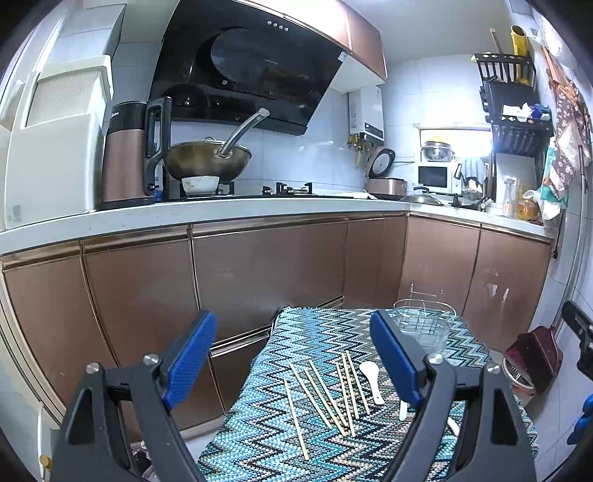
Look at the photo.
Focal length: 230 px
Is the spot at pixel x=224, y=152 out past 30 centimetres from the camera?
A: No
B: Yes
B
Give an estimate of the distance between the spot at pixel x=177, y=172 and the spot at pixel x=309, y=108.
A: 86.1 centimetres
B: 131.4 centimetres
A
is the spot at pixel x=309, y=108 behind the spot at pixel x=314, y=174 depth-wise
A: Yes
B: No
B
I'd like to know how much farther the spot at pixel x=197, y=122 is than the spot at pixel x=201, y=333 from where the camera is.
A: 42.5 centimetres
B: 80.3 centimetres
B
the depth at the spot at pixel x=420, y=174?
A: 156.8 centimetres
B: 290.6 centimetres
A
